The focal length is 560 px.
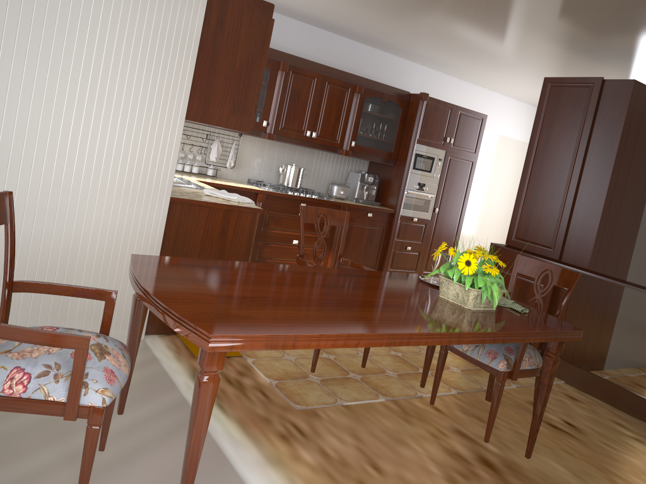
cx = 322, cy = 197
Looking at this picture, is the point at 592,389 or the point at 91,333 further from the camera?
the point at 592,389

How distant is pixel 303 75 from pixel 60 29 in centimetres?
296

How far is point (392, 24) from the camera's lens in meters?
4.84

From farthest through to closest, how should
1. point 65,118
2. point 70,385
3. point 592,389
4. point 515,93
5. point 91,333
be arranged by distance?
point 515,93 → point 592,389 → point 65,118 → point 91,333 → point 70,385

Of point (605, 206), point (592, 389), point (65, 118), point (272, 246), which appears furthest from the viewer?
point (272, 246)

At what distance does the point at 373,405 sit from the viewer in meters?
2.92

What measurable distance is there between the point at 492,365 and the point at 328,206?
3.12m

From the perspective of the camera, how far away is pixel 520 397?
3467mm

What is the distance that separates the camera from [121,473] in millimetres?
1943

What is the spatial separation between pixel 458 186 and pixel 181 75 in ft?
13.0

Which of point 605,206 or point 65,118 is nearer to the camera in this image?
point 65,118

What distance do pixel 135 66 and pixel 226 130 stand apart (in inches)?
98.4

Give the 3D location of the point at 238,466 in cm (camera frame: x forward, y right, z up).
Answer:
(213, -32, -103)

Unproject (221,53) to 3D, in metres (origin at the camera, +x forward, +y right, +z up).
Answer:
(3.19, -0.58, 0.83)

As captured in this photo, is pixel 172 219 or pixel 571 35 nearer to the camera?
pixel 172 219

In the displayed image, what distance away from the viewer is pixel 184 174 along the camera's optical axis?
15.8ft

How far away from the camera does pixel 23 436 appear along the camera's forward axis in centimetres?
204

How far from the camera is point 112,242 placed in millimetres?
2777

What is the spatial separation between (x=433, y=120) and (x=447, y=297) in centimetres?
385

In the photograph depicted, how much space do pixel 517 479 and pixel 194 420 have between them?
175cm

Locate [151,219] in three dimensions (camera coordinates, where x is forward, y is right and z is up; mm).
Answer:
(3000, -922, -120)

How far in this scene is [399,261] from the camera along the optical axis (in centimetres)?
591

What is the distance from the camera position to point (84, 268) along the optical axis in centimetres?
265
